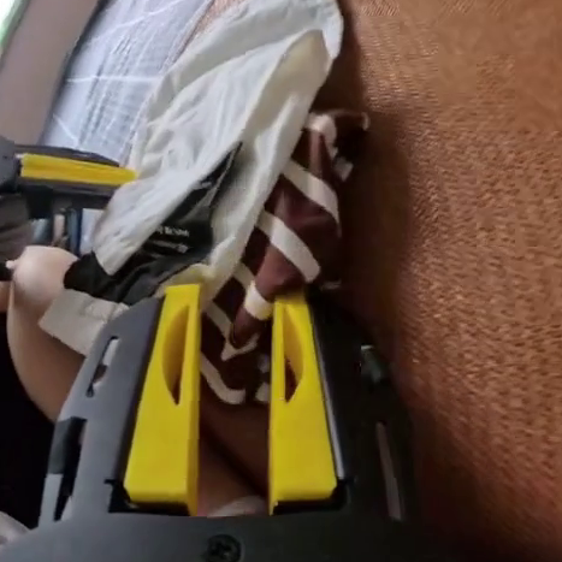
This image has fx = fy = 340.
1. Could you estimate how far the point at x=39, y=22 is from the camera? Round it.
43 in
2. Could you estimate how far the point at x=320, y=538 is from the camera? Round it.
2 in
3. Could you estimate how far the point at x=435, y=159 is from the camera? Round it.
6 in
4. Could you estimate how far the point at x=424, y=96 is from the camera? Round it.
7 in
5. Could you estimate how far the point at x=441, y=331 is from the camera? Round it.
6 in
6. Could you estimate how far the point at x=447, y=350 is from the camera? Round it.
6 in
